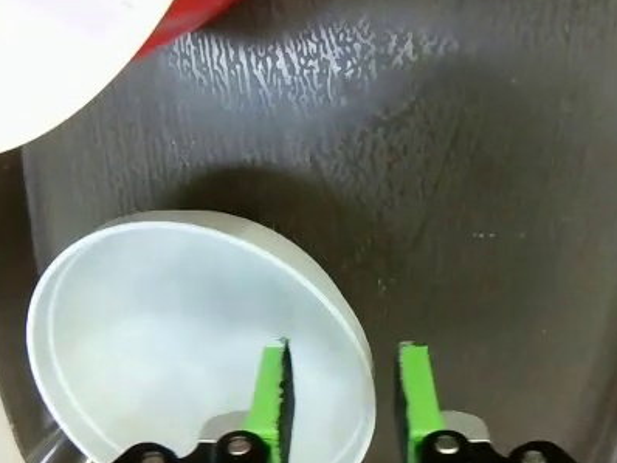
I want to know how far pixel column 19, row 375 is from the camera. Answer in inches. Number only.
8.7
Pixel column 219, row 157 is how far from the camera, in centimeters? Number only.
18.6
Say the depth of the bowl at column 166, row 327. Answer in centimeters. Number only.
17.9
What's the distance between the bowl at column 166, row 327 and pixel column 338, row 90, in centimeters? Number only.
9.4
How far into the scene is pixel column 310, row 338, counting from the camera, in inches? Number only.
6.5
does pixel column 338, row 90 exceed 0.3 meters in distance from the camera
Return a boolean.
false
